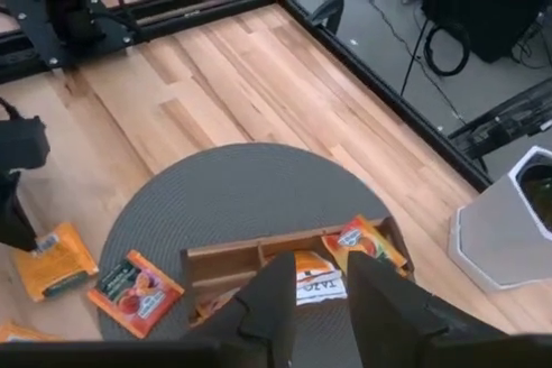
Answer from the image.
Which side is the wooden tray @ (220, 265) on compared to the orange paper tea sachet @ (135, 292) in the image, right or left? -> right
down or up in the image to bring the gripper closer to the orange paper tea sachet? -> down
